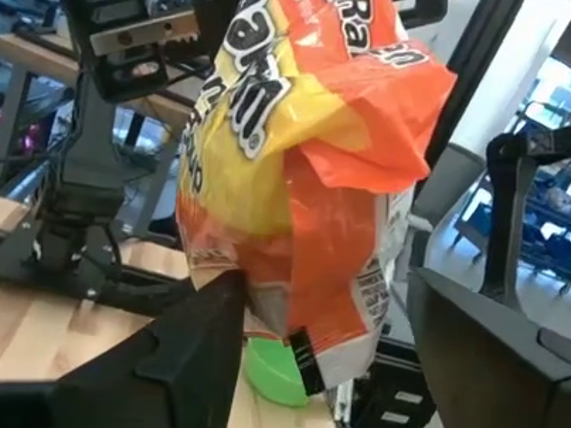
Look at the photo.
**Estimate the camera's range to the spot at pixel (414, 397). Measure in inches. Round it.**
27

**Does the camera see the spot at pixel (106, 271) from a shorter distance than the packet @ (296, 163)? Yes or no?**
No

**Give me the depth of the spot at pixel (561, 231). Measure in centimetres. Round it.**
461

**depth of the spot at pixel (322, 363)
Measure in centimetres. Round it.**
10

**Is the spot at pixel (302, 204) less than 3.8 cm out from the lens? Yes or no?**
No

